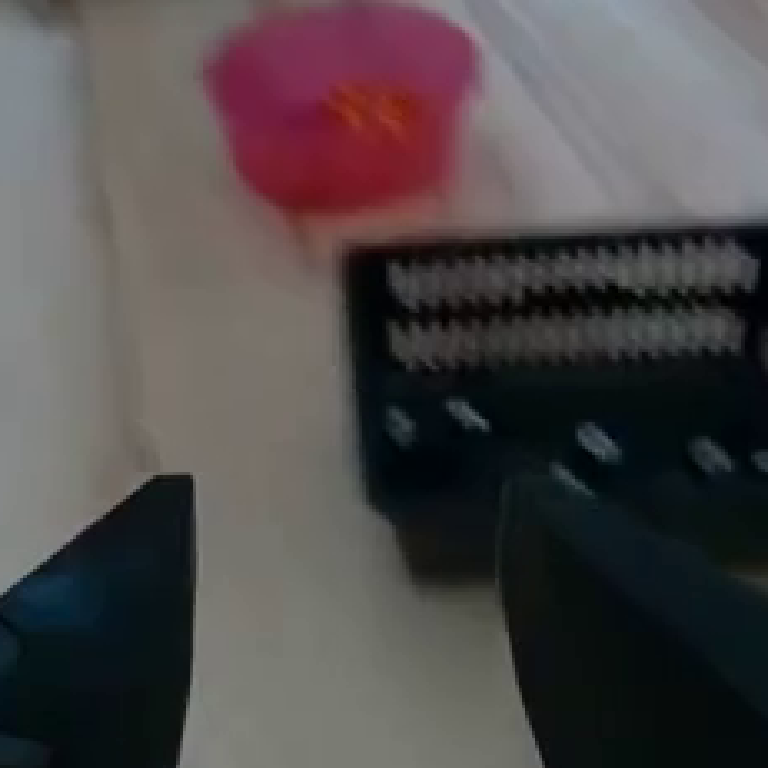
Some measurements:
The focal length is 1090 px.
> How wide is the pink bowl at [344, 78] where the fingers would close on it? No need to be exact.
11 centimeters
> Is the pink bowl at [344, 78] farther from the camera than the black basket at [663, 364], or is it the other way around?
the pink bowl
